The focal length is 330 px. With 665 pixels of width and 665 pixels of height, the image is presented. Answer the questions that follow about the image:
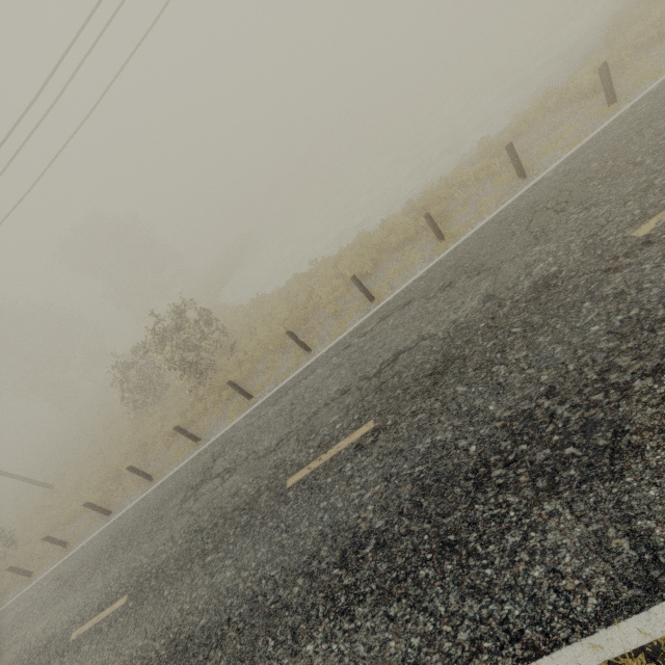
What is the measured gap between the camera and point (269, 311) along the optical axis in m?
15.5

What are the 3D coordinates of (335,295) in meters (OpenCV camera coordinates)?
(0.09, -1.30, 11.73)

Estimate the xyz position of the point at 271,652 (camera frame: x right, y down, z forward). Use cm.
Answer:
(-86, 454, 472)

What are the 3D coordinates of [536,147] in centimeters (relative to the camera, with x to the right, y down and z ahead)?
(583, -530, 950)

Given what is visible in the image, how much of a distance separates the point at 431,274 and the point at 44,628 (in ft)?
48.5

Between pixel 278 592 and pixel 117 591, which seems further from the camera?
pixel 117 591

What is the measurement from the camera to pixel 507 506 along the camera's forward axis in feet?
13.0

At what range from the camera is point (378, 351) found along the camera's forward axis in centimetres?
765

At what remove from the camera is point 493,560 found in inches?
147

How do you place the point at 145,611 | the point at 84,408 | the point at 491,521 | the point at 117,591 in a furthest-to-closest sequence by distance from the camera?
1. the point at 84,408
2. the point at 117,591
3. the point at 145,611
4. the point at 491,521

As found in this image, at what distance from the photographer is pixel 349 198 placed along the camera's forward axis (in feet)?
72.4

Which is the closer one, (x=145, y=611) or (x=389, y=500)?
(x=389, y=500)

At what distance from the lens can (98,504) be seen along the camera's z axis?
13.2 metres

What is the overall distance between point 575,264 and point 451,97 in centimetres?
2219

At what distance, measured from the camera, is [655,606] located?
9.30 feet

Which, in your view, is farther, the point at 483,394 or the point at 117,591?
the point at 117,591

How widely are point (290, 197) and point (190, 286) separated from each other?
1937cm

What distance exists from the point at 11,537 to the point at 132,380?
10811 millimetres

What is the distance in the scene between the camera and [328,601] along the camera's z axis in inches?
183

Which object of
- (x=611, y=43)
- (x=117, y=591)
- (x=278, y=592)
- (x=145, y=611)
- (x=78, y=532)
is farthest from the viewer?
(x=78, y=532)
